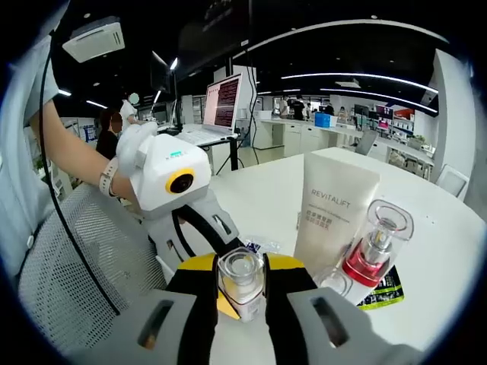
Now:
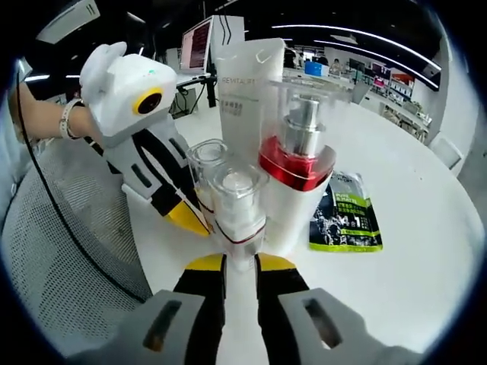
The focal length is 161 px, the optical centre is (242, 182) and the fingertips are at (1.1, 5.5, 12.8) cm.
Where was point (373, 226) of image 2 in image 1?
[396, 281]
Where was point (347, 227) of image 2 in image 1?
[376, 288]
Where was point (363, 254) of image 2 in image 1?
[389, 306]
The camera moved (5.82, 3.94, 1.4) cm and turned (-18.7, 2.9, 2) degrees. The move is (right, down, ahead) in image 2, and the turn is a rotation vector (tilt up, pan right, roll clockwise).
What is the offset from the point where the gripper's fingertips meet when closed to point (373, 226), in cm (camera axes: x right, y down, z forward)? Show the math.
Same point in image 1: (396, 281)
Lens distortion: too large to triangulate
Depth ≈ 16.7 cm
Right of the camera ≈ 19.0 cm
Down from the camera ≈ 6.3 cm
Offset = (right, down, depth) − fingertips = (19.0, 6.3, 16.7) − (1.1, 5.5, 12.8) = (17.9, 0.8, 3.9) cm
If I closed now, would that point be between the fingertips? no
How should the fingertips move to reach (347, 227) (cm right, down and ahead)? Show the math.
Same point in image 1: (376, 288)
Lens distortion: too large to triangulate
Depth ≈ 17.3 cm
Right of the camera ≈ 13.9 cm
Down from the camera ≈ 6.0 cm
Offset = (right, down, depth) − fingertips = (13.9, 6.0, 17.3) − (1.1, 5.5, 12.8) = (12.8, 0.5, 4.5) cm
If I closed now, would that point be between the fingertips? no
